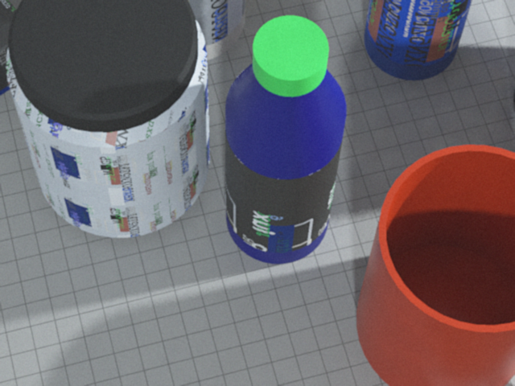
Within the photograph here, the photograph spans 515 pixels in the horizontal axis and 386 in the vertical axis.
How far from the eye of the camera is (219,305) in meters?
0.649

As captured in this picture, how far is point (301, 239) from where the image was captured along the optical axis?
63.5cm

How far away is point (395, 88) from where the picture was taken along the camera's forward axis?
703 mm

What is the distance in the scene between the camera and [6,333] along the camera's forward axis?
25.22 inches

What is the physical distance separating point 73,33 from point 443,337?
0.670ft

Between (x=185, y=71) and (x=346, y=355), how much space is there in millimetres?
168

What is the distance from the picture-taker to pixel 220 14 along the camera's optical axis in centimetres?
67.4

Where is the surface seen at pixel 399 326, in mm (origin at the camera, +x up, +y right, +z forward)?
(-58, 61, 567)

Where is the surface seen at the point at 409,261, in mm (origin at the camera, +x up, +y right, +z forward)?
(-34, 76, 656)

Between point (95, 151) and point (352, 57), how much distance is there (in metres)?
0.193

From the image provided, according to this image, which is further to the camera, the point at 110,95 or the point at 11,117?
the point at 11,117

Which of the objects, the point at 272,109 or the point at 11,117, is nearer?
the point at 272,109

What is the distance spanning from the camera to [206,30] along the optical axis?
0.682 m

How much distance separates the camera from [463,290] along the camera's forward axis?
65.0cm

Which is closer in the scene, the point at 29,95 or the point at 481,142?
the point at 29,95

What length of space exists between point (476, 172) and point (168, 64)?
14.5 centimetres

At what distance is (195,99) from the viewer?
0.579 meters
